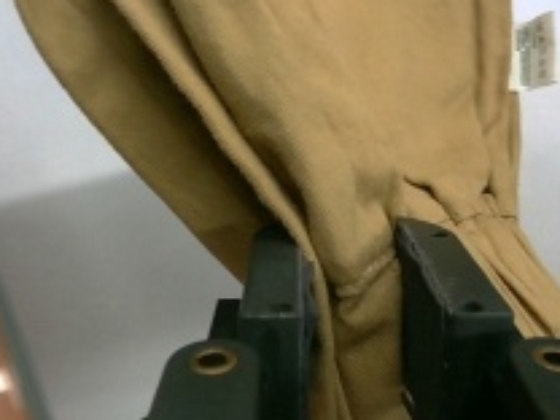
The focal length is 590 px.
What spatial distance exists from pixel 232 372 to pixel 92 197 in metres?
0.246

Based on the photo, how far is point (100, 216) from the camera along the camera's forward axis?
0.956ft

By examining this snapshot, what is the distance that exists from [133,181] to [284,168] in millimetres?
230

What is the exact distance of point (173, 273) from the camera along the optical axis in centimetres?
29.1

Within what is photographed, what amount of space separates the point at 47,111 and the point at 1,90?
2.5cm

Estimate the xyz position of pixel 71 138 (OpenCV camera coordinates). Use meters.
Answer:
(-0.108, -0.037, 0.309)

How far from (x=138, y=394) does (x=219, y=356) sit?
0.203 meters

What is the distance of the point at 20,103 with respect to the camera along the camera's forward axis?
1.008 feet

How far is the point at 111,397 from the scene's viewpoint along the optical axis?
251mm

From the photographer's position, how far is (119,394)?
0.252 meters

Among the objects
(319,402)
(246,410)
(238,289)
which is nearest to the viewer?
(246,410)

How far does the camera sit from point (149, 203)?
0.306 meters

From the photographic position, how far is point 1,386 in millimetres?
218

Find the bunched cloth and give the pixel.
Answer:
(324,106)

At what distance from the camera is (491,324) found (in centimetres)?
7.4

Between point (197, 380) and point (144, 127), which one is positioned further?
point (144, 127)

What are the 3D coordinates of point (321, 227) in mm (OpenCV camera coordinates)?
(7, 3, 91)

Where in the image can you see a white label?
[537,49]
